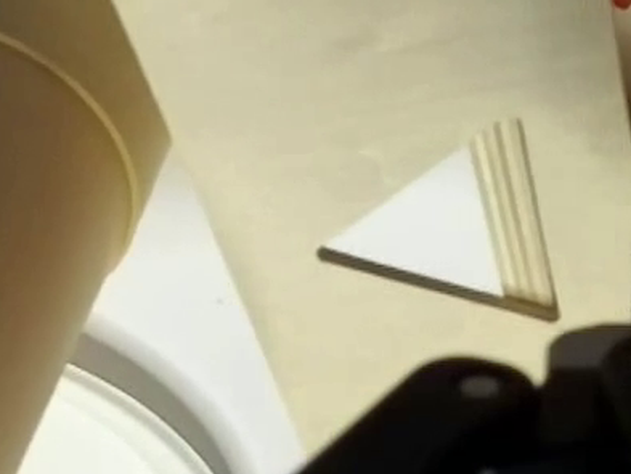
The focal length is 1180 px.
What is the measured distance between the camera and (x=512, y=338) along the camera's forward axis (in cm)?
22.7

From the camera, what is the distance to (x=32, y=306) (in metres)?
0.277

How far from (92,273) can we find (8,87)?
0.049m

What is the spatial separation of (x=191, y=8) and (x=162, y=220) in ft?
0.666

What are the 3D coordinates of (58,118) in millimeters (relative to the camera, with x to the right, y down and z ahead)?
(-60, -29, 304)

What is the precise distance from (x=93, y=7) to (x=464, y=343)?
0.520 feet

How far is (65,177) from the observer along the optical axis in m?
0.299

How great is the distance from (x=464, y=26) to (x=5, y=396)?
13.0cm

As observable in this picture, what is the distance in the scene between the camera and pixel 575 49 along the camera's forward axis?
0.615 feet

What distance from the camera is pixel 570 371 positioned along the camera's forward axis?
130mm

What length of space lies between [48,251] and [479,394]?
0.185 m

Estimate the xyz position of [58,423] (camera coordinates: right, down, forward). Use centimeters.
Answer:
(-8.8, 6.6, 45.3)

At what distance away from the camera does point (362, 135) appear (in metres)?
0.206

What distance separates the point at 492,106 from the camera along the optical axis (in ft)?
0.649

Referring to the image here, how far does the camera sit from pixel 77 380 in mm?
426

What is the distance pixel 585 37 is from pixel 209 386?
282mm

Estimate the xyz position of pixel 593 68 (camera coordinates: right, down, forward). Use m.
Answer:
(0.045, -0.028, 0.189)

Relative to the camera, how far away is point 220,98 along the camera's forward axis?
20.6 cm
